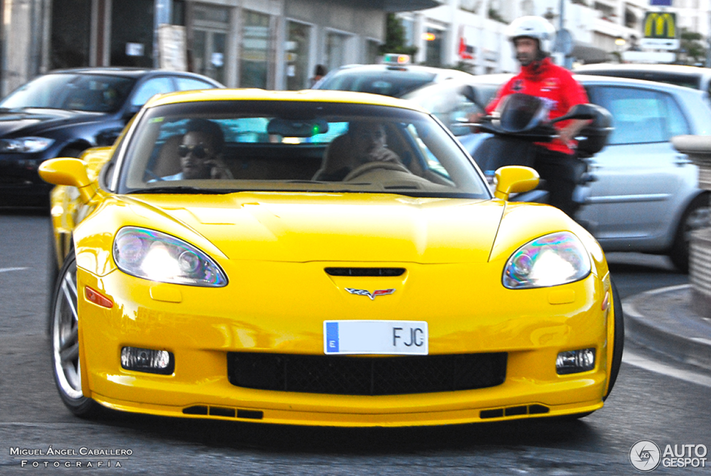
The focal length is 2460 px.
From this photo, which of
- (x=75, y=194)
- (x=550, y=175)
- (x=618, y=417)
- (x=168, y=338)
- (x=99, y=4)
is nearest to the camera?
(x=168, y=338)

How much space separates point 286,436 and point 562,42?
143 ft

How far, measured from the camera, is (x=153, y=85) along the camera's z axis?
26156 millimetres

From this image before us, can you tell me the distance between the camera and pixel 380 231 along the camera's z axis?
8141mm

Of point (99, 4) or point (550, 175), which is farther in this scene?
point (99, 4)

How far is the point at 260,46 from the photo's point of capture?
68750 millimetres

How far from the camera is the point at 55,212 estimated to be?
36.4 feet

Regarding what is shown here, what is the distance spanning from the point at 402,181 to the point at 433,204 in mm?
964

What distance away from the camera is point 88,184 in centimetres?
966

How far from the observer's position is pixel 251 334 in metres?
7.26

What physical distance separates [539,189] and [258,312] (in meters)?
6.46

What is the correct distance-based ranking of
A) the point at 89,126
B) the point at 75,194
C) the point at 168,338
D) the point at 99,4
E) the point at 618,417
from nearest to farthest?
the point at 168,338
the point at 618,417
the point at 75,194
the point at 89,126
the point at 99,4

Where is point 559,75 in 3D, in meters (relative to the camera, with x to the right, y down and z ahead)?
(1.19, -0.95, 14.42)

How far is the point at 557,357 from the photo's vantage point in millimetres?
7777

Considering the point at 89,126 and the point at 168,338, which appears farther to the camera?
the point at 89,126

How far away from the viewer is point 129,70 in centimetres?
2691

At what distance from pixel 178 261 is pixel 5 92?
41.2m

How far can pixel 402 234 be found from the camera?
8133 millimetres

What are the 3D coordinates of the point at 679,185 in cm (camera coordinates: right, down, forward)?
(246, -40, 1867)

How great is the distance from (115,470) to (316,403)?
2.32 feet

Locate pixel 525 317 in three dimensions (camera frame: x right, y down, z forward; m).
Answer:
(0.53, 0.25, 7.64)

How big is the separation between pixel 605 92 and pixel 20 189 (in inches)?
271

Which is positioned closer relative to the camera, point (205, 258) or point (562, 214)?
point (205, 258)
